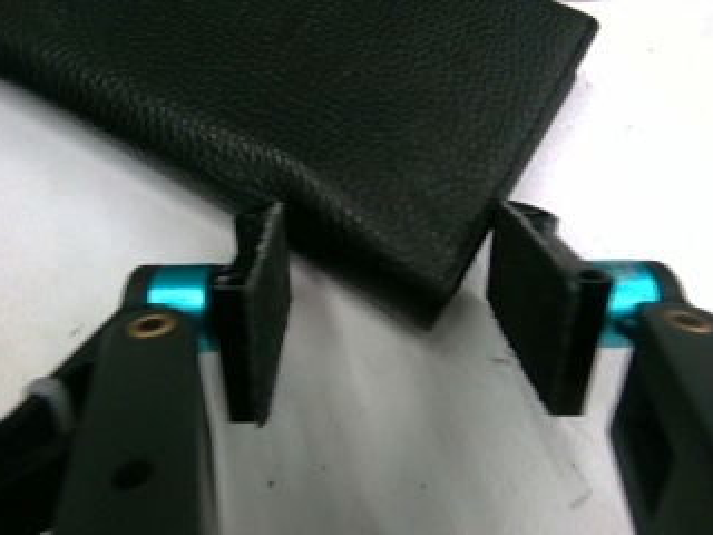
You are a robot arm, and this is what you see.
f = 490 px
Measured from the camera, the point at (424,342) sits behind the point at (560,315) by 32 millimeters.
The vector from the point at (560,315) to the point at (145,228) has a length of 91 millimeters.
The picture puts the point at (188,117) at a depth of 101 millimeters.
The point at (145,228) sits 113 millimeters from the camera.
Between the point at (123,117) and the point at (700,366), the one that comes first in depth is the point at (700,366).
